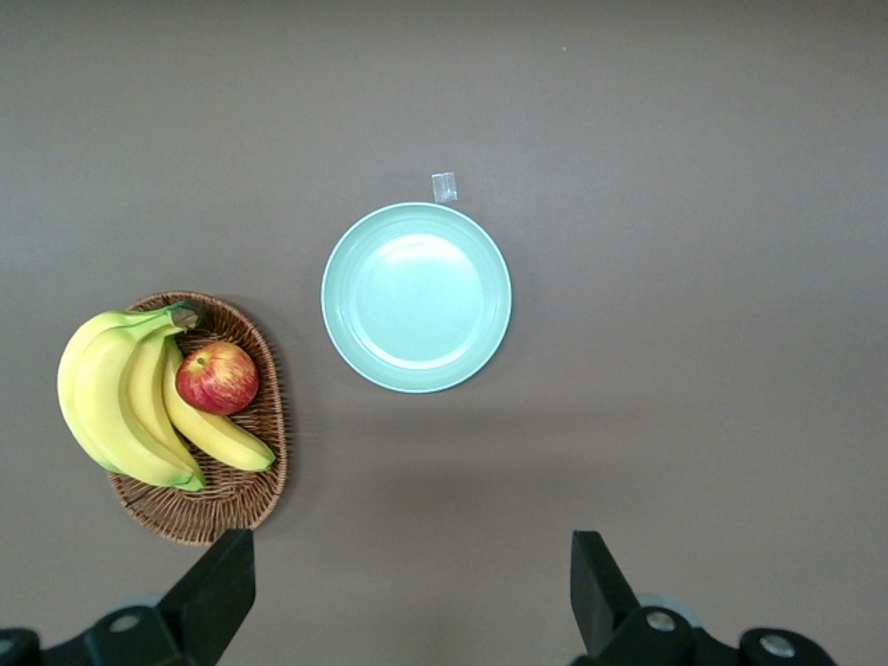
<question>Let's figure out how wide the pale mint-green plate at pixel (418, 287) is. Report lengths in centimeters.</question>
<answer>about 19.5 centimeters</answer>
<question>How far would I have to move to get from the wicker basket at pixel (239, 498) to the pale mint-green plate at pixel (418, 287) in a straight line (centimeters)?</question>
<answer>about 31.3 centimeters</answer>
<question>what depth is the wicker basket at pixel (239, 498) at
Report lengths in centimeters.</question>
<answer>about 60.5 centimeters</answer>
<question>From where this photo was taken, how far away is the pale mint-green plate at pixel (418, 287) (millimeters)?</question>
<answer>about 573 millimeters</answer>
